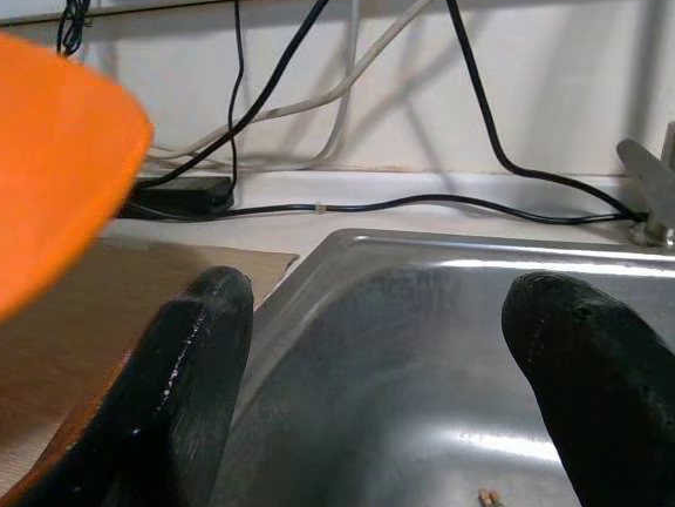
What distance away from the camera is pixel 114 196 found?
153 mm

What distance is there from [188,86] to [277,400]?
368mm

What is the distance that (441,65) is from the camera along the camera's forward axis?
0.411 m

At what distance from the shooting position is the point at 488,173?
0.441 meters

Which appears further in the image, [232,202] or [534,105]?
[232,202]

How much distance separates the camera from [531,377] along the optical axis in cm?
9.2

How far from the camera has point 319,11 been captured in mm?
348

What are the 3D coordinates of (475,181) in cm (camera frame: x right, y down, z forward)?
(13.0, -6.8, 43.9)

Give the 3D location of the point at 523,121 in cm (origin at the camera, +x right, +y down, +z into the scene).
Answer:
(16.6, -11.8, 41.0)

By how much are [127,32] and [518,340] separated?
0.535 meters

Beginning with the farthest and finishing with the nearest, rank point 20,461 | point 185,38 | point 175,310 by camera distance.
1. point 185,38
2. point 20,461
3. point 175,310

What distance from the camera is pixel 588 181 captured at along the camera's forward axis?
408mm

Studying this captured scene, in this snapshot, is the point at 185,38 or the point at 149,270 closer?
the point at 149,270

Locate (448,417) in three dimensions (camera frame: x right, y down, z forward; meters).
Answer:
(0.096, 0.141, 0.403)

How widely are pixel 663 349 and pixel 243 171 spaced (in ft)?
1.570

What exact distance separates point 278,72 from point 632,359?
0.359 m

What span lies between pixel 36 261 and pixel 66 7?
0.445 metres

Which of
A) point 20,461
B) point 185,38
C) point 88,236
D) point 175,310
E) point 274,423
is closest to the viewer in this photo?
point 175,310

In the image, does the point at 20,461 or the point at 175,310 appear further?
the point at 20,461

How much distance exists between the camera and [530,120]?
408 mm

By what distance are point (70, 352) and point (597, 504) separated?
10.77 inches

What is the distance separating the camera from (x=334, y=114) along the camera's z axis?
0.458 meters

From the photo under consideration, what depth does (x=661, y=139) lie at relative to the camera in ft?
1.254
